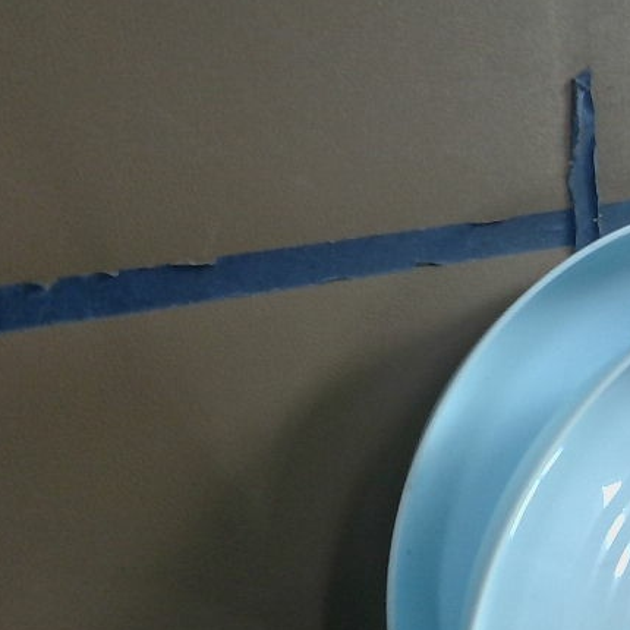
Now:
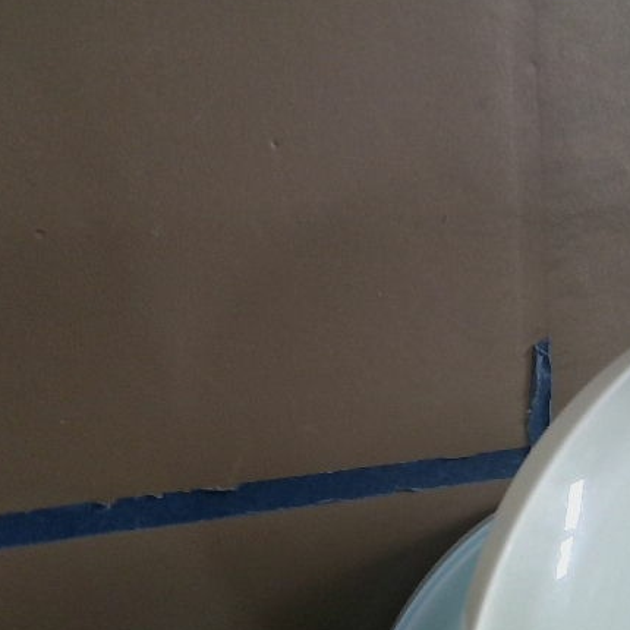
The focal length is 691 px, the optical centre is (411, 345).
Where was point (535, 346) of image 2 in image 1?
[575, 79]
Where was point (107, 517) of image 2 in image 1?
[48, 304]
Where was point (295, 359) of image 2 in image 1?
[275, 90]
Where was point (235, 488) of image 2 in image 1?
[213, 263]
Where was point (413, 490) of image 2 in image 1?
[438, 263]
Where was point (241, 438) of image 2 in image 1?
[214, 197]
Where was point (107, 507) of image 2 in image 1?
[46, 290]
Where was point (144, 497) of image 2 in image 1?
[94, 276]
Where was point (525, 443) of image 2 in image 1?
[568, 205]
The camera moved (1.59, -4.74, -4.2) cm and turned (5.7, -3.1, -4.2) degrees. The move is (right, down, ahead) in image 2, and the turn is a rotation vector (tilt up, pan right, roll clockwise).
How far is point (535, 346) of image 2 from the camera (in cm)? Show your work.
In image 1: (575, 79)
Lens distortion: small
Without the rotation = (575, 79) rotated by (-5.7, 3.1, 4.2) degrees = (626, 166)
Shift in y = 166 - 346 = -180 px
Pixels from centre = 166 - 345 = -179 px
Depth = (focal length * move down - pixels from centre * move ahead) / shift = (691 * (-4.74) - (-179) * (-4.2)) / (-180) = (-3275.34 - 751.8) / (-180) = -4027.14 / (-180) = 22.4 cm
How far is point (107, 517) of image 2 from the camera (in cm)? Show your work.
In image 1: (48, 304)
Lens distortion: small
Without the rotation = (48, 304) rotated by (-5.7, 3.1, 4.2) degrees = (97, 349)
Shift in y = 349 - 517 = -168 px
Pixels from centre = 349 - 345 = 4 px
Depth = (focal length * move down - pixels from centre * move ahead) / shift = (691 * (-4.74) - 4 * (-4.2)) / (-168) = (-3275.34 - (-16.8)) / (-168) = -3258.54 / (-168) = 19.4 cm
